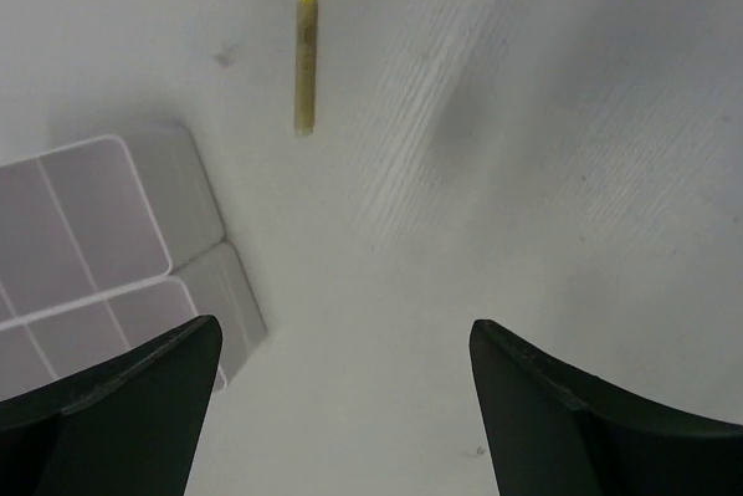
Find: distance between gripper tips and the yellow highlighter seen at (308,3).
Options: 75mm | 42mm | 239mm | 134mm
239mm
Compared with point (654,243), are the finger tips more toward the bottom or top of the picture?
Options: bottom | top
bottom
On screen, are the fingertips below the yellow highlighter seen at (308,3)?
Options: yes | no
yes
